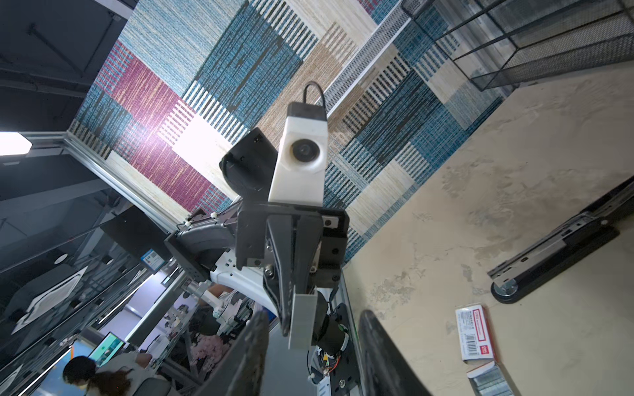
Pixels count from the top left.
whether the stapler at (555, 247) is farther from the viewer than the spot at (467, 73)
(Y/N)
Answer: N
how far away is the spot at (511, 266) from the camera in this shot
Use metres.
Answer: About 0.305 m.
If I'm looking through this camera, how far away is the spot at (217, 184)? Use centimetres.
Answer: It's 75.0 cm away.
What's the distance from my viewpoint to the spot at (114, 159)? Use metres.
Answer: Somewhere near 0.728 m.
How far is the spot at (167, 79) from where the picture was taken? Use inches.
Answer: The depth is 26.3 in.
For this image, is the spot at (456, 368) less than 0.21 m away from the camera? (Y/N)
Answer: N
